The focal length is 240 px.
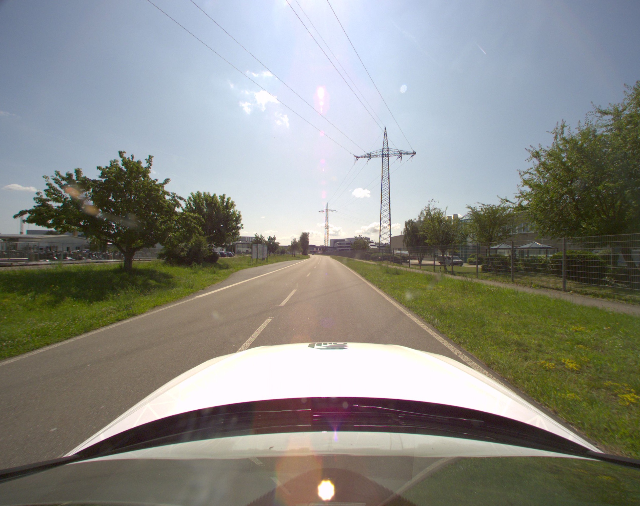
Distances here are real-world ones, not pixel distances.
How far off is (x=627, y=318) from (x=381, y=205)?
198 ft

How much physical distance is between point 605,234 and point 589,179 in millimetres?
2236

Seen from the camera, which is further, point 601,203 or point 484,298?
point 601,203

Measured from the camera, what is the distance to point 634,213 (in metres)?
8.87

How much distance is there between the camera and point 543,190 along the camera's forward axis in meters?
11.0

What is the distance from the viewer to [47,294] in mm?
7241

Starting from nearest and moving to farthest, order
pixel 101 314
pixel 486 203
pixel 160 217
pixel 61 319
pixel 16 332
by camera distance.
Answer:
pixel 16 332, pixel 61 319, pixel 101 314, pixel 160 217, pixel 486 203

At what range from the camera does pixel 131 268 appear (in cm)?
1199

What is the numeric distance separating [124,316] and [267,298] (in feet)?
12.2

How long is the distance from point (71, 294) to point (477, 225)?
2123cm

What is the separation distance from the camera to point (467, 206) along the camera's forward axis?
52.3ft

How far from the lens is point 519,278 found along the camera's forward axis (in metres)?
12.2

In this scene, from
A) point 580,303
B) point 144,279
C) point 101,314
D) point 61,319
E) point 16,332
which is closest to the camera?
point 16,332

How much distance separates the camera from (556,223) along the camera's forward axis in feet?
37.7

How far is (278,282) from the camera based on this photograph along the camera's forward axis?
1285 cm

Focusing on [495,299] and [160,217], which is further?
[160,217]

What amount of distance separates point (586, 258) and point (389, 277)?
9.27 metres

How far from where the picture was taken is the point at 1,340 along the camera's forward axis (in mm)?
3877

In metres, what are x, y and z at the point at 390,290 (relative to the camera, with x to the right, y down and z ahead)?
(2.58, 1.49, 9.30)

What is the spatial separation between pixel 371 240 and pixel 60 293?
6274 cm

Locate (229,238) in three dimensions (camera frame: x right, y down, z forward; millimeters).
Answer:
(-10386, -1374, 26060)

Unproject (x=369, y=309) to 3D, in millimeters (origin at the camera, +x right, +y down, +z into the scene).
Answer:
(1213, 1543, 6416)
